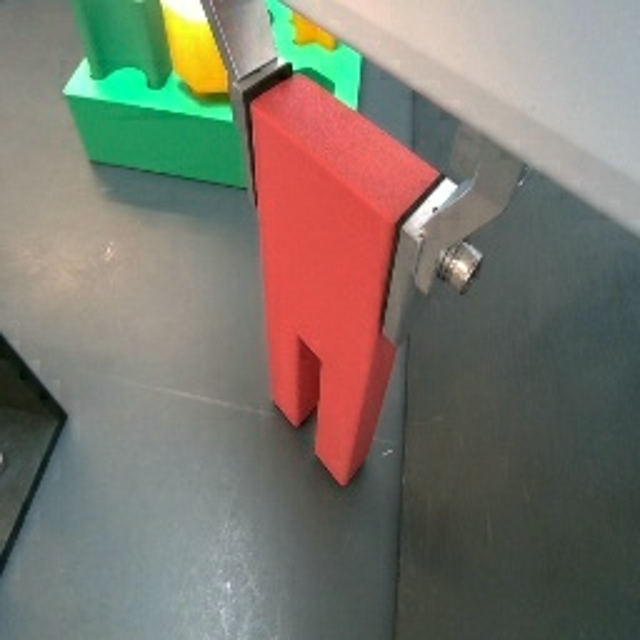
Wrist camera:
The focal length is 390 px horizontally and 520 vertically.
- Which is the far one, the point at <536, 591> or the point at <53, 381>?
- The point at <53, 381>
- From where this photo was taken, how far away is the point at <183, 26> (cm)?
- 26.5 centimeters
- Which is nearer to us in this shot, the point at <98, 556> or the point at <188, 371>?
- The point at <98, 556>
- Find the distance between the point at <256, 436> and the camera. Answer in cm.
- 24.1 centimeters
